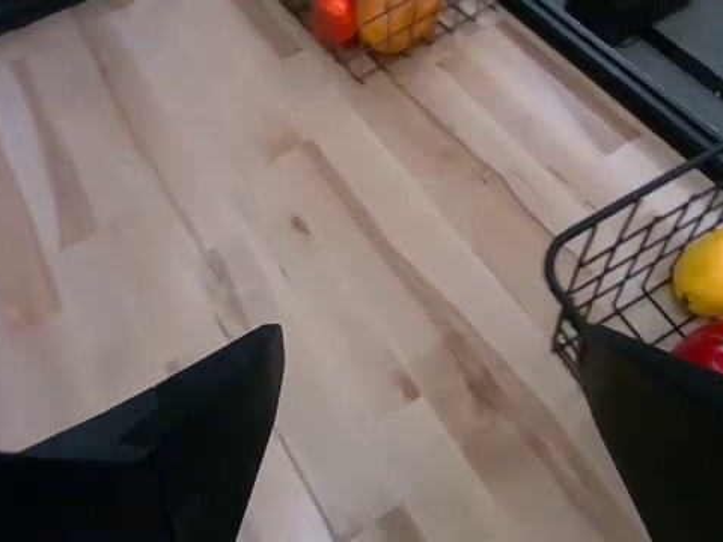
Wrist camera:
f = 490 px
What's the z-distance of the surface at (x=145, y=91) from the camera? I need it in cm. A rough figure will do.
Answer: 45 centimeters
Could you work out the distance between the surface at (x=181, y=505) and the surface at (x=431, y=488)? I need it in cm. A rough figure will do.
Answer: 24 centimeters
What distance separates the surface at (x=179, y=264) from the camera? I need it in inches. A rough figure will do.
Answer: 14 inches
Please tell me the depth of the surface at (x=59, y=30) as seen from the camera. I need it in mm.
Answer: 503 millimeters
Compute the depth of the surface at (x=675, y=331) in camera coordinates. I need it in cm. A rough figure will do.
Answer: 30 centimeters
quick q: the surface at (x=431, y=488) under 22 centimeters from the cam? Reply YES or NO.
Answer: NO
